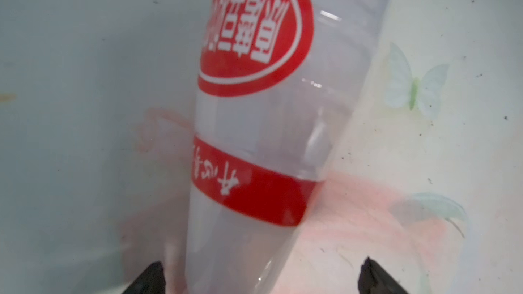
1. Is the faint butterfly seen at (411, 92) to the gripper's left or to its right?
Horizontally, the faint butterfly seen at (411, 92) is offset from the gripper to the right.
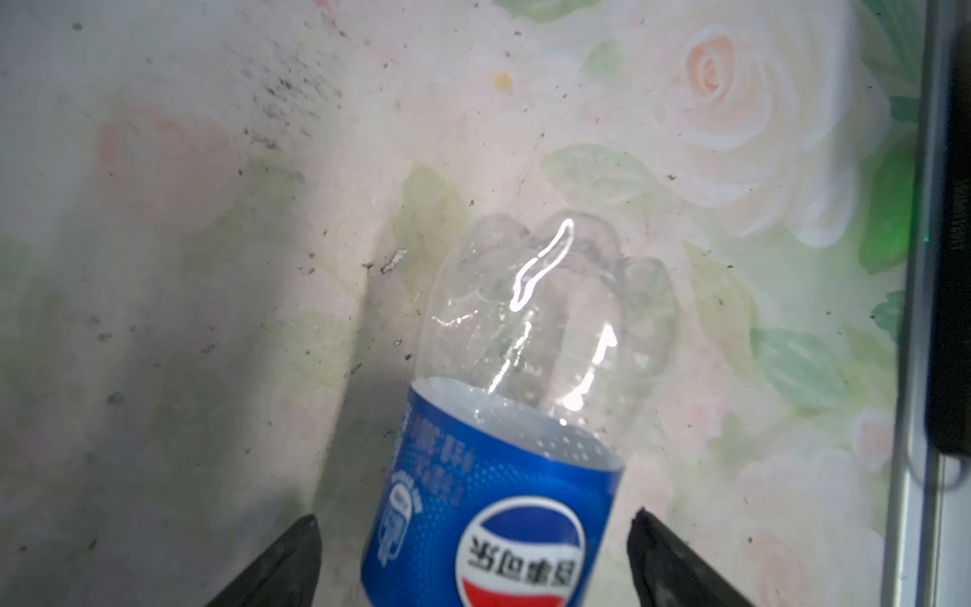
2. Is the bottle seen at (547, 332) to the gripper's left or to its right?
Horizontally, the bottle seen at (547, 332) is offset from the gripper to the right.
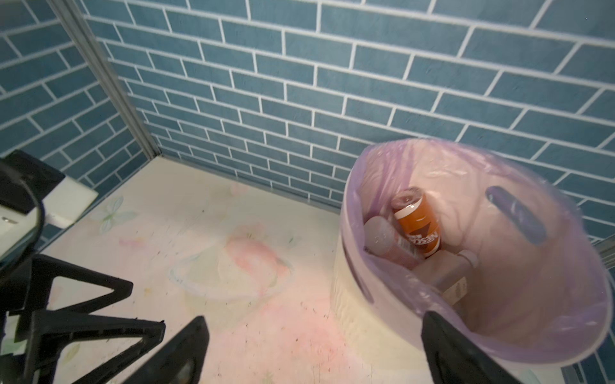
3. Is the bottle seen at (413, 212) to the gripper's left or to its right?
Horizontally, the bottle seen at (413, 212) is offset from the gripper to the right.
